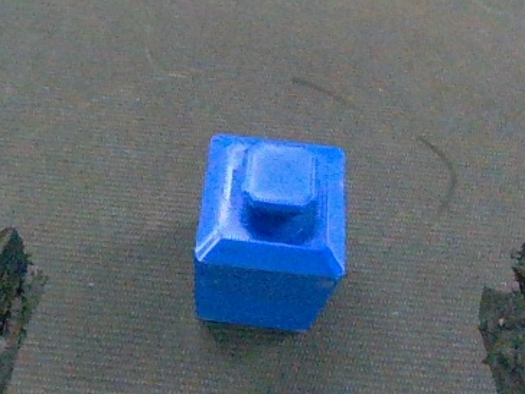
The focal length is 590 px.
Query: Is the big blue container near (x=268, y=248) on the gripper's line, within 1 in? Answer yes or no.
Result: No.
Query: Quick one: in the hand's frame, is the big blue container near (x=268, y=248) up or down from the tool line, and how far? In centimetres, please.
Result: Down 4.8 cm.
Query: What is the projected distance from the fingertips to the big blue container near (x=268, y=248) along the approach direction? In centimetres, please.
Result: 5.5 cm.
